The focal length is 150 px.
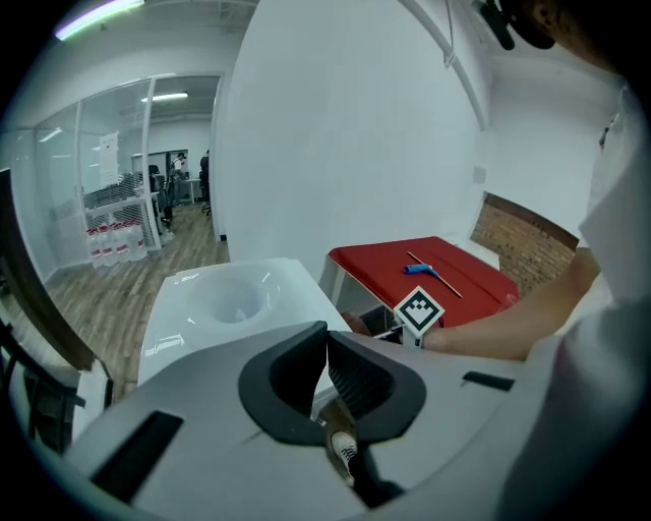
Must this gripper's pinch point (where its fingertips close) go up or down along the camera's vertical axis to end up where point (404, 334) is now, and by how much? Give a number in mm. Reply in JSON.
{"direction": "down", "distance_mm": 77}

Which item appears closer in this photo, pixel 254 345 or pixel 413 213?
pixel 254 345

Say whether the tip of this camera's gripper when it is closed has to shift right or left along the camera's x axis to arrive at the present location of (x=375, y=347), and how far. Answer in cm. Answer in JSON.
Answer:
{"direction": "right", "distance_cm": 2.0}

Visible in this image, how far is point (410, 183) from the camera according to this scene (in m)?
0.730

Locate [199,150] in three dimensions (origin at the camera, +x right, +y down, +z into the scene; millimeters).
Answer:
(-3727, -3187, 3224)

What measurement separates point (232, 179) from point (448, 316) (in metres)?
0.741

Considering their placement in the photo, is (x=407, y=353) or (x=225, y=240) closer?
(x=407, y=353)

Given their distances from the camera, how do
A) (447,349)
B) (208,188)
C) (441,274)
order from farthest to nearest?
(208,188) > (441,274) > (447,349)

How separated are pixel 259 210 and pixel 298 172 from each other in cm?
16.5

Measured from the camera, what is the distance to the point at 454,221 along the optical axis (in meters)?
1.409

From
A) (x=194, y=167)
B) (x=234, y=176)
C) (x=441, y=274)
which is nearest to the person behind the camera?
(x=234, y=176)

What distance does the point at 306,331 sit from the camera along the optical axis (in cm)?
9.0

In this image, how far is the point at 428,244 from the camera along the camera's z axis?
955mm

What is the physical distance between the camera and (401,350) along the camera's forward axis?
7.0 centimetres

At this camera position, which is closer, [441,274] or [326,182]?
[326,182]

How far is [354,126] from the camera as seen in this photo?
43.6 cm

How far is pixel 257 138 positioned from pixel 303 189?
0.203m

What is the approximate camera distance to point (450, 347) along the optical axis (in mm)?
190

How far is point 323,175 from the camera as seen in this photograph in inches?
18.89

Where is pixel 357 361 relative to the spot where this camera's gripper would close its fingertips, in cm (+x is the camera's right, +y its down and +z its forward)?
(0.9, 0.3, -3.7)

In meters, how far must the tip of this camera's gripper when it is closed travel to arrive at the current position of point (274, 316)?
0.119

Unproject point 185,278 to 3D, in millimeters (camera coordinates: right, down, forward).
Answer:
(-268, 40, 233)

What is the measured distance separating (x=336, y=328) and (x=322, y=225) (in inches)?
16.78

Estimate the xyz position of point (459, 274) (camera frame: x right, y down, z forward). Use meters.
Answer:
(0.678, 0.086, 0.631)

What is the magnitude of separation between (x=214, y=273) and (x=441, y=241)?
145.6 centimetres

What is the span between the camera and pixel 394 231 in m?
0.852

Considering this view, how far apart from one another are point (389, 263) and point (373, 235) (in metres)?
0.196
